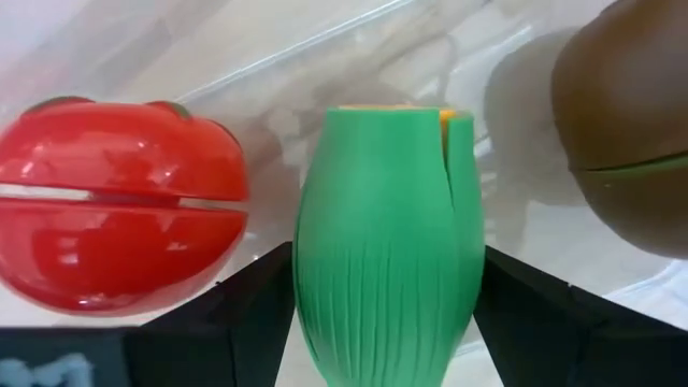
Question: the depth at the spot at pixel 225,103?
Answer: roughly 97 mm

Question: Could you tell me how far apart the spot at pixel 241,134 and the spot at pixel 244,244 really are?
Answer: roughly 33 mm

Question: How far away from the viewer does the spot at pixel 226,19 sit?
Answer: roughly 91 mm

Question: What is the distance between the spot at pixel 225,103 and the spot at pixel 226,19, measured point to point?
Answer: roughly 22 mm

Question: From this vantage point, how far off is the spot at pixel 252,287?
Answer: roughly 72 mm

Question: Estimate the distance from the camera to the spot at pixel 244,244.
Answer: roughly 107 mm

